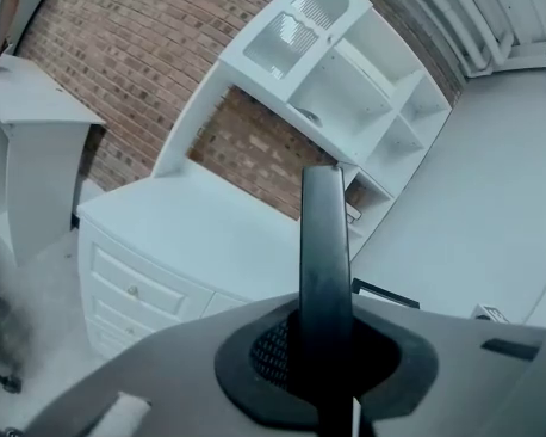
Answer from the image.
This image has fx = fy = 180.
[request] Please tell me the depth of the spot at pixel x=190, y=130 as seen from the camera.
[reply] Roughly 74.3 centimeters
[request] Estimate the camera's range to the spot at pixel x=193, y=190.
[reply] Roughly 82.3 centimeters
[request] Say the depth of the spot at pixel x=329, y=259.
[reply] Roughly 8.0 centimeters
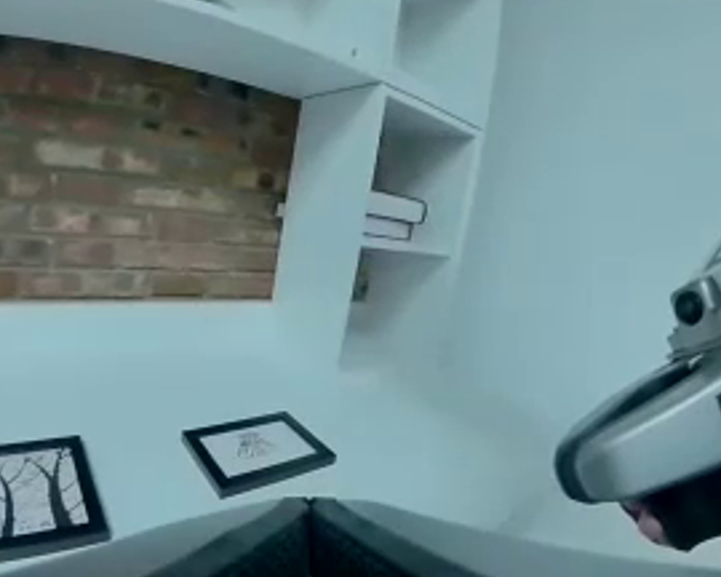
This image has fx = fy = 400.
[request] Please tell me the depth of the spot at pixel x=233, y=332 as seen from the camera.
[reply] Roughly 77.8 centimeters
[request] Estimate the camera's range to the spot at pixel x=41, y=327.
[reply] Roughly 54.2 centimeters
[request] Say the depth of the spot at pixel x=36, y=52.
[reply] Roughly 49.1 centimeters
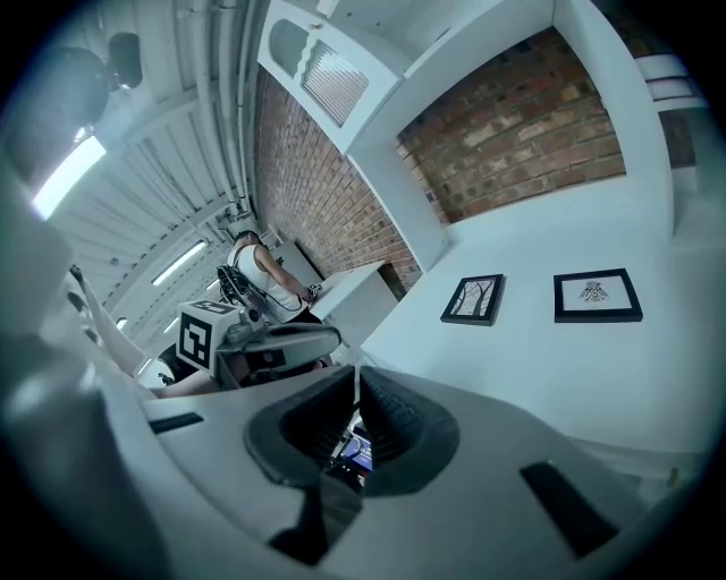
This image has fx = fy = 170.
[request] Please tell me the depth of the spot at pixel x=402, y=283 as seen from the camera.
[reply] Roughly 132.1 centimeters
[request] Estimate the camera's range to the spot at pixel x=290, y=146.
[reply] Roughly 108.6 centimeters
[request] Say the depth of the spot at pixel x=398, y=352.
[reply] Roughly 37.8 centimeters
